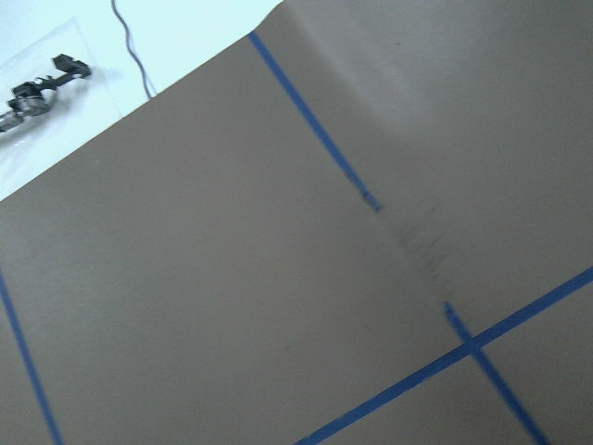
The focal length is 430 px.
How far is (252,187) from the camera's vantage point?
1.460ft

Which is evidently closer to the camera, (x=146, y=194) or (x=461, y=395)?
(x=461, y=395)

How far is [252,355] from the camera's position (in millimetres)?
407

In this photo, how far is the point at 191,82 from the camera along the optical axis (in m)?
0.488

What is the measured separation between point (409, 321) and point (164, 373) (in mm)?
240

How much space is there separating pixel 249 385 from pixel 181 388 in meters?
0.069

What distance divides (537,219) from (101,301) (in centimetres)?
43.2

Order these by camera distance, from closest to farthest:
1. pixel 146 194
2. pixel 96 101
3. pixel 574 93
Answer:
pixel 574 93
pixel 146 194
pixel 96 101

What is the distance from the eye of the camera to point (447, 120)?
418 millimetres

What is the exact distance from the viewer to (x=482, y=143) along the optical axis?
405mm

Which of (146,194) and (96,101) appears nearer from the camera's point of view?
(146,194)

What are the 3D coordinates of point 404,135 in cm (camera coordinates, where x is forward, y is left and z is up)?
(42.3, -10.5, 8.8)

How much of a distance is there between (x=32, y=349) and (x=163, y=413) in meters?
0.165

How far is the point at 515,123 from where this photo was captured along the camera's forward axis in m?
0.403

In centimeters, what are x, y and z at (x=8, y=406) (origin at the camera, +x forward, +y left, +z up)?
(44.7, 30.1, -19.0)

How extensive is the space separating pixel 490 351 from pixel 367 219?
0.157 meters

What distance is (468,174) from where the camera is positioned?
0.402 metres

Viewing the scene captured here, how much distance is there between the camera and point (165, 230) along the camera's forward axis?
455 millimetres

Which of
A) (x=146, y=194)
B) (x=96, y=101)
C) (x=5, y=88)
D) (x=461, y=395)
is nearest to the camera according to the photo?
(x=461, y=395)

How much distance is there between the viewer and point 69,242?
47.5 cm

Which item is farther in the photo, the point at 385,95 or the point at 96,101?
the point at 96,101

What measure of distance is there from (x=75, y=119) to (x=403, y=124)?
48.6 centimetres

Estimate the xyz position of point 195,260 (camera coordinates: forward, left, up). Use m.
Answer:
(0.440, 0.104, -0.037)
